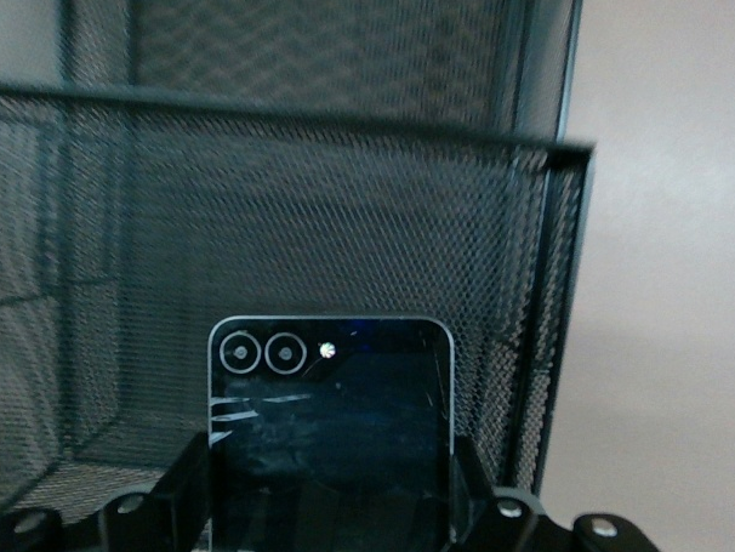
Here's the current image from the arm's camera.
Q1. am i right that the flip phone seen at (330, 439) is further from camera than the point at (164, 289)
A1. nope

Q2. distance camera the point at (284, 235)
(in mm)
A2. 311 millimetres

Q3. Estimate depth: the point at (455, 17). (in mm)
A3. 297 millimetres

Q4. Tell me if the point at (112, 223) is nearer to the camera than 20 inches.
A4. yep

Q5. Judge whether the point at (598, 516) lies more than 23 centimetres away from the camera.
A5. nope

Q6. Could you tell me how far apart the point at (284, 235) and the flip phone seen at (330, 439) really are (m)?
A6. 0.194 metres

